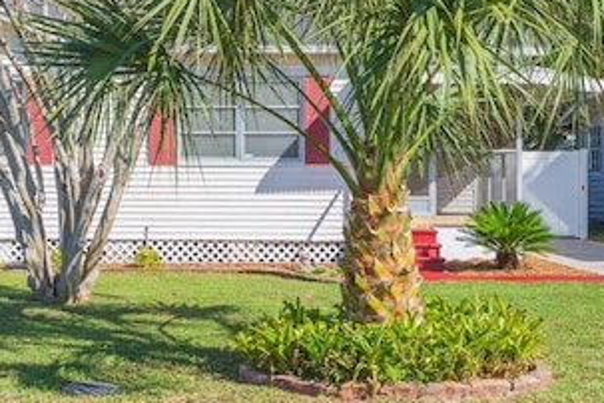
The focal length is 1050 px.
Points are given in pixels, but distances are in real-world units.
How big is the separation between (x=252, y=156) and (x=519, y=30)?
9648 millimetres

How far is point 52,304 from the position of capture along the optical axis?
11.6 m

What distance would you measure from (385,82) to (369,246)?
1.67 meters

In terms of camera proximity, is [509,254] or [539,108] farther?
[509,254]

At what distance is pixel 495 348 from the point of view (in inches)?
282

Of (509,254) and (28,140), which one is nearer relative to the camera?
(28,140)

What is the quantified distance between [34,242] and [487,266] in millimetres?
6753

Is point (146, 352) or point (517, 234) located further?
point (517, 234)

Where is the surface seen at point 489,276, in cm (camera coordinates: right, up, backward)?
(250, -99, -1427)

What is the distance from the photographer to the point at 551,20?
654 centimetres

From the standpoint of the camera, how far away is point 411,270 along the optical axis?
25.0ft

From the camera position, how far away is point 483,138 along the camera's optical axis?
10.6m

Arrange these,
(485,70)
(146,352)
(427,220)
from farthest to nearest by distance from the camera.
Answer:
(427,220) > (146,352) > (485,70)

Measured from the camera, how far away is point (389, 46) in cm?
642

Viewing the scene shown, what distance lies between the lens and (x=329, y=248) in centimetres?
1624

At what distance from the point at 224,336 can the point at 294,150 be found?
23.2ft

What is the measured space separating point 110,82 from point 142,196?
938 cm

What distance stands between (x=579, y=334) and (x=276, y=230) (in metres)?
7.09

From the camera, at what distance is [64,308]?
1133 centimetres

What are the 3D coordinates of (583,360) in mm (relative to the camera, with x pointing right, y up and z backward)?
(2187, -1229, -8389)

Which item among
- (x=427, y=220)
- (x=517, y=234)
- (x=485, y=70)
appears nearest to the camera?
(x=485, y=70)

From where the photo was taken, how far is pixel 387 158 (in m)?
7.31

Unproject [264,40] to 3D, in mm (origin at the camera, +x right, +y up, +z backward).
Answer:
(-256, 1085, -7054)
